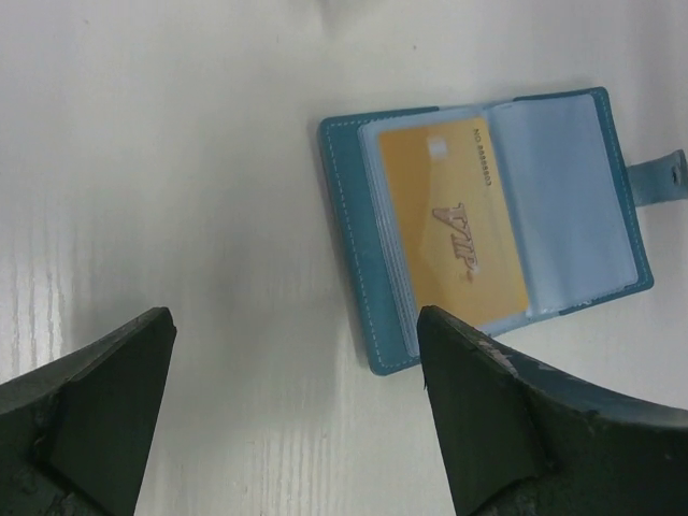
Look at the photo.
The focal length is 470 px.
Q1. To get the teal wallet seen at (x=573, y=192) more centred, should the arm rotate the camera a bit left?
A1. no

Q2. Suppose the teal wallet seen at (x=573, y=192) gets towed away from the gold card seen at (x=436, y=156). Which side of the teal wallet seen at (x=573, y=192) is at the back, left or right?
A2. left

